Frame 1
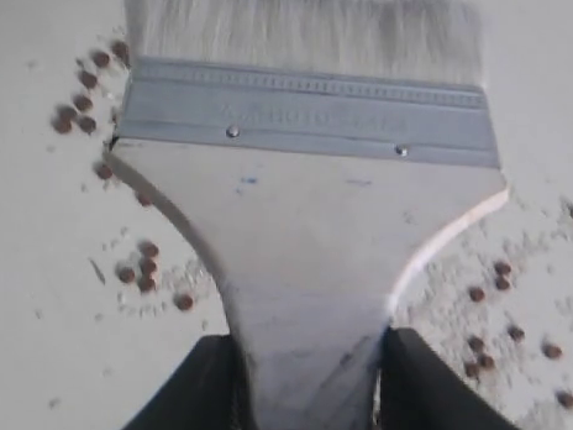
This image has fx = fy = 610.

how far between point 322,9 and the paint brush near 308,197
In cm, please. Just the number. 4.8
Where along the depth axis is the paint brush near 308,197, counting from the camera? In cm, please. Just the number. 11.5
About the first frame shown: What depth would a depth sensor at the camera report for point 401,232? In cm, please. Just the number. 11.3
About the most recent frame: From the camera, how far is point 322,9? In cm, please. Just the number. 13.6
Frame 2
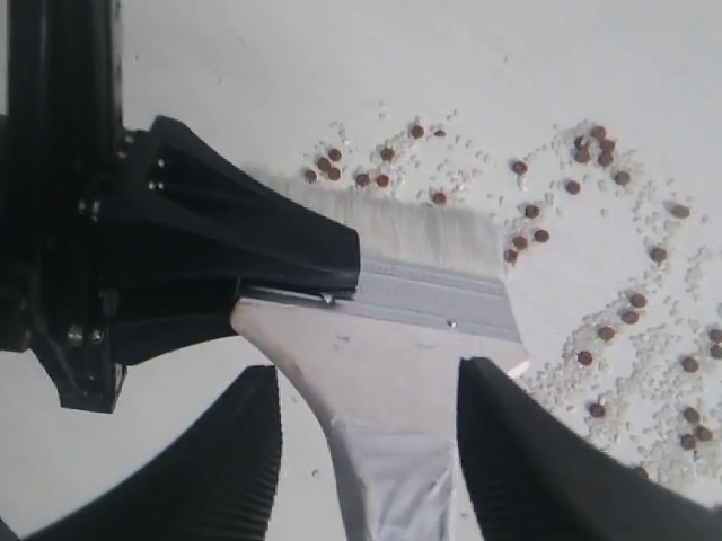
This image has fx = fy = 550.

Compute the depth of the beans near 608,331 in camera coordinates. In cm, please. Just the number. 30.3
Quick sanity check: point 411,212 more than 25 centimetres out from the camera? Yes
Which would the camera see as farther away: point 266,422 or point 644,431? point 644,431
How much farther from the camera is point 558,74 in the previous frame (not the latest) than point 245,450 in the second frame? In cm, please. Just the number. 26.9
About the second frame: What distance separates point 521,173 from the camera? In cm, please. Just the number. 31.7
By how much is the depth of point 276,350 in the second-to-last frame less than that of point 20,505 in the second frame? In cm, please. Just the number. 25.5
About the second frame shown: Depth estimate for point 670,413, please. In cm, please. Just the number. 29.8
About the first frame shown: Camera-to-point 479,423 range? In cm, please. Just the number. 7.7
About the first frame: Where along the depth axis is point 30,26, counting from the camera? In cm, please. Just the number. 31.5
